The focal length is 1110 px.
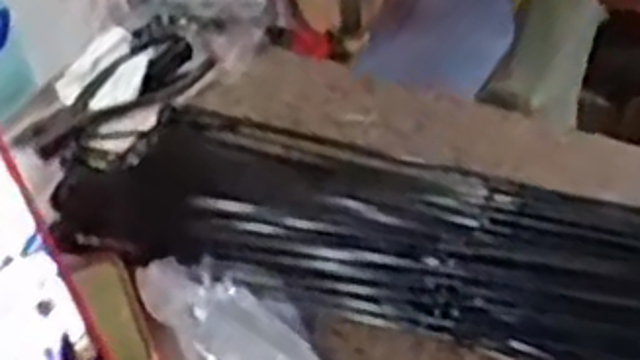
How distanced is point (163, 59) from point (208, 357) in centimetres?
31.8

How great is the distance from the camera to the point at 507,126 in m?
0.720

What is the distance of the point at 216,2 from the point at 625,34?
849 millimetres

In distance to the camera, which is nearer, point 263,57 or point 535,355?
point 535,355

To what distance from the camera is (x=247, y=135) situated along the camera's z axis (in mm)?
724

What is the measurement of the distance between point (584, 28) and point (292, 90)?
17.66 inches

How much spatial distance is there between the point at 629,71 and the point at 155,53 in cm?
89.5

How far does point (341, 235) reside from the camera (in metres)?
0.627

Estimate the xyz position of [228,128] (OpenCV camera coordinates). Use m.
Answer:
(-0.058, -0.033, 0.727)

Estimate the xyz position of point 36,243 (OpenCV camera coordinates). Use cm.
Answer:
(-12.2, 2.8, 49.8)

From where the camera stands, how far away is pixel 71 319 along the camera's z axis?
0.509 m

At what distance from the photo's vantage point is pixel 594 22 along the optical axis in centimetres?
112.7

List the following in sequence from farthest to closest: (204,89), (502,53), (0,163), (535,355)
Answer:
(502,53) → (204,89) → (535,355) → (0,163)

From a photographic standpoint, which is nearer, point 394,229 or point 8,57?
point 394,229

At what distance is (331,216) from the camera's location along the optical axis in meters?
0.644

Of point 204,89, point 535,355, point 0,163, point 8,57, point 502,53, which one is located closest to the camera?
point 0,163

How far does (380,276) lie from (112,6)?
32.2 cm

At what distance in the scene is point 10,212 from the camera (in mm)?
492

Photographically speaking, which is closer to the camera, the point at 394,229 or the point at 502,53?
the point at 394,229

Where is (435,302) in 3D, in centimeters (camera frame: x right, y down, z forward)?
(6.2, 6.6, 59.2)

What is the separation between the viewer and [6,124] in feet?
2.386

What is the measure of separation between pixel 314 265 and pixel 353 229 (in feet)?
0.100

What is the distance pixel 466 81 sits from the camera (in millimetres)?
918
